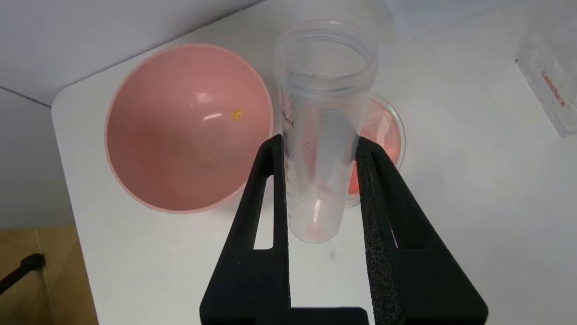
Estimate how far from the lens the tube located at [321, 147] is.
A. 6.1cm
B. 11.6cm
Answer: B. 11.6cm
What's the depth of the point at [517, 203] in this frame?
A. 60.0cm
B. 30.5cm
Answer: B. 30.5cm
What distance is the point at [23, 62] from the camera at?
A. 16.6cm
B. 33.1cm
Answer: B. 33.1cm
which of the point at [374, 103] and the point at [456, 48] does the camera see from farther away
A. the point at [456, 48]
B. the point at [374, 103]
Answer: A. the point at [456, 48]
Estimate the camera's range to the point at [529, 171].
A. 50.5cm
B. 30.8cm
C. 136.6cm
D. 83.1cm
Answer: B. 30.8cm
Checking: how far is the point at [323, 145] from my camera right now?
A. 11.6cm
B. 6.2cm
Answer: A. 11.6cm
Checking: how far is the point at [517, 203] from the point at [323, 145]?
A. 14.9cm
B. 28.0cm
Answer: B. 28.0cm
